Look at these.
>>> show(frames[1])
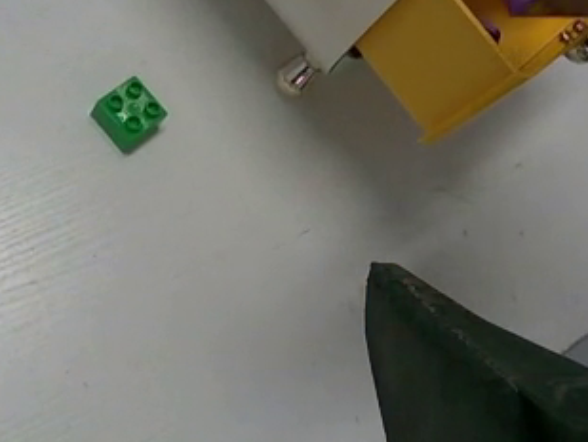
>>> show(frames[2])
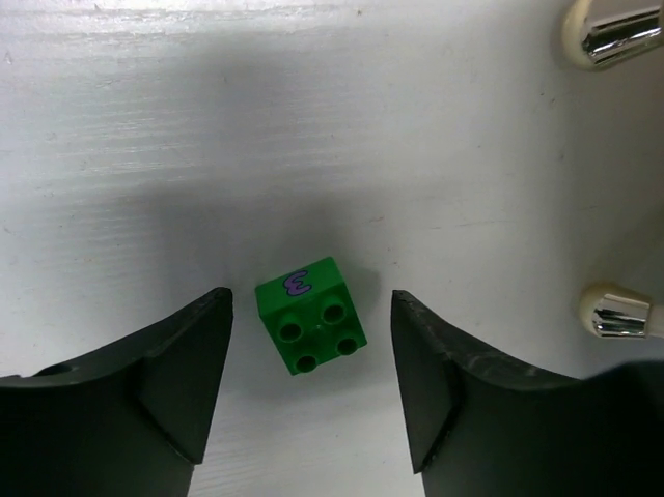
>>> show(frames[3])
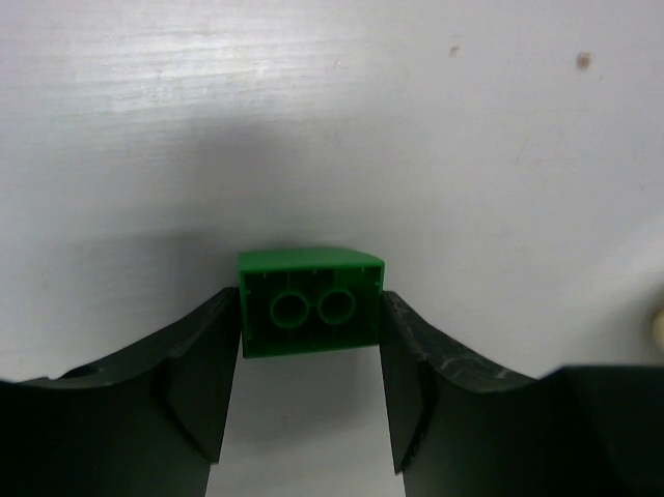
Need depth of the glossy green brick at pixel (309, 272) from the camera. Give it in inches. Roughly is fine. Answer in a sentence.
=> The glossy green brick at pixel (309, 272) is at a depth of 5 inches.
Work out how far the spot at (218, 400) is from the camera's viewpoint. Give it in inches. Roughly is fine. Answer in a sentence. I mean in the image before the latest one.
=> Seen from the camera, the spot at (218, 400) lies at a depth of 7 inches.
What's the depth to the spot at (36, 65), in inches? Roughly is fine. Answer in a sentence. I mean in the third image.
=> Relative to the camera, the spot at (36, 65) sits at a depth of 5 inches.
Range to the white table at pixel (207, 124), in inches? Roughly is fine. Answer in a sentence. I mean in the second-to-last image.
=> The white table at pixel (207, 124) sits 5 inches from the camera.
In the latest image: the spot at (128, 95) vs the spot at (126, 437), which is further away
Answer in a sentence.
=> From the camera's viewpoint, the farther of the spot at (128, 95) and the spot at (126, 437) is the spot at (128, 95).
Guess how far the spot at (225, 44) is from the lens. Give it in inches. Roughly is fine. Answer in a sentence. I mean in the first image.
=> The spot at (225, 44) sits 20 inches from the camera.
